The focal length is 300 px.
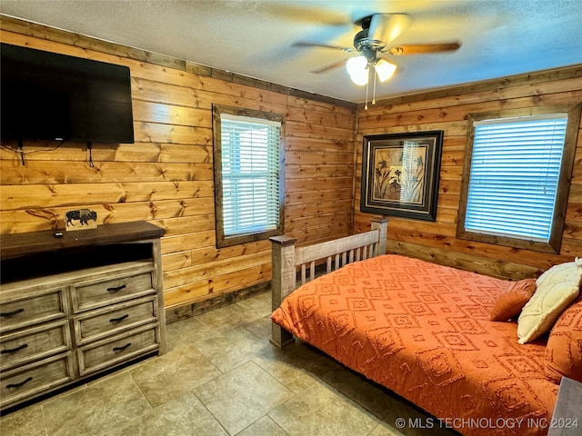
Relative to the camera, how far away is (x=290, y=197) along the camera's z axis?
3.84 m

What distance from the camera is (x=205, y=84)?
9.48 ft

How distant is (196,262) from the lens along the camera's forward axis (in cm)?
304

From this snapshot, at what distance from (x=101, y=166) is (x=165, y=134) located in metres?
0.59

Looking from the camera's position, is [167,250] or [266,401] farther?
[167,250]

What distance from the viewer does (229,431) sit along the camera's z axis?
1.72 meters

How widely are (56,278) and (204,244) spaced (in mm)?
1312

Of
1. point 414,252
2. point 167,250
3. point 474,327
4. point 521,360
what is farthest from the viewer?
point 414,252

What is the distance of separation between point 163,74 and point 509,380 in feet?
10.4

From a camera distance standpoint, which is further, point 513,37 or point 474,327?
point 513,37

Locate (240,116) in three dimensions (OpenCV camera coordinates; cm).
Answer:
(-53, -107, 318)

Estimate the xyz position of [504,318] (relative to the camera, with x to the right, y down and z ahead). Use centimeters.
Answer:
(134, 63, 188)

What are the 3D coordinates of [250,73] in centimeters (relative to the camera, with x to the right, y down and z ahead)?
(-41, -148, 306)

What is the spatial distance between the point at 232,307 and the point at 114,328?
1.32 meters

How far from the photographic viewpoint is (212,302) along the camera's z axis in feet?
10.5

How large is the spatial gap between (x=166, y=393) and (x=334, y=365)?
119 centimetres

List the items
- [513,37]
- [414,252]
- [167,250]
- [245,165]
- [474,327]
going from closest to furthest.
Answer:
[474,327] → [513,37] → [167,250] → [245,165] → [414,252]

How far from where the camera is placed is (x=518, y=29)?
202 centimetres

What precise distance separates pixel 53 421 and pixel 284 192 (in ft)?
9.24

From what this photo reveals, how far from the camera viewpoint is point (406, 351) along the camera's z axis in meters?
1.67

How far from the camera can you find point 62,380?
196 cm

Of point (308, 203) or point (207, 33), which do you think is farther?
point (308, 203)

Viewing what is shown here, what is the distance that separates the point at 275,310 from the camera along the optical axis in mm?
2469
